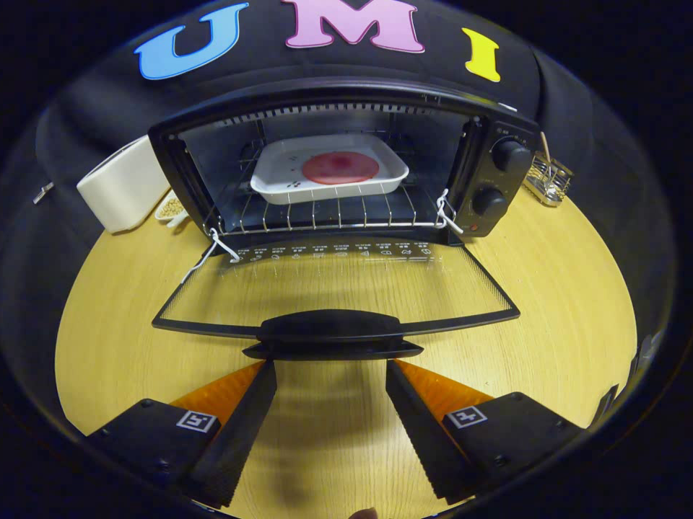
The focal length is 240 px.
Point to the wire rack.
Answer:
(326, 213)

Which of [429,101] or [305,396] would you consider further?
[305,396]

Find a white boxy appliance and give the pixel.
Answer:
(120,186)

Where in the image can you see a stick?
(545, 145)

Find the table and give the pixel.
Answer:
[557, 303]

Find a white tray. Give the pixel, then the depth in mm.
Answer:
(280,189), 197 mm

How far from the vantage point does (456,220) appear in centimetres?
23.3

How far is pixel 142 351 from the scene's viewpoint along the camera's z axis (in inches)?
6.93

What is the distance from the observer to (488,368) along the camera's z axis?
17.4 cm

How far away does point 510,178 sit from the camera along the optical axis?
183 mm

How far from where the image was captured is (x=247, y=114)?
13.0 cm

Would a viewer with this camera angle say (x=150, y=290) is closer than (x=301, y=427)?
No

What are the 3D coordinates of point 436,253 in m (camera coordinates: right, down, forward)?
(0.103, -0.009, 0.259)

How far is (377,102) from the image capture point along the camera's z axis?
0.131 meters

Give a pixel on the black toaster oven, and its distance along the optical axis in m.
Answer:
[499,173], 0.180 m

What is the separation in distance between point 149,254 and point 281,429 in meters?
0.338

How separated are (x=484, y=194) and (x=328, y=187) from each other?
15.2 centimetres

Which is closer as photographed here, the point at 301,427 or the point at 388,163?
the point at 301,427

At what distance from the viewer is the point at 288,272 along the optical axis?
245 mm

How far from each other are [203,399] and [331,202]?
216 millimetres

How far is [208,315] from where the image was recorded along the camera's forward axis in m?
0.209

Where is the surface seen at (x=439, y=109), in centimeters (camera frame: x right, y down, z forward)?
(7.4, -13.2, 13.5)

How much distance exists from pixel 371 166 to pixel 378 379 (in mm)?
225
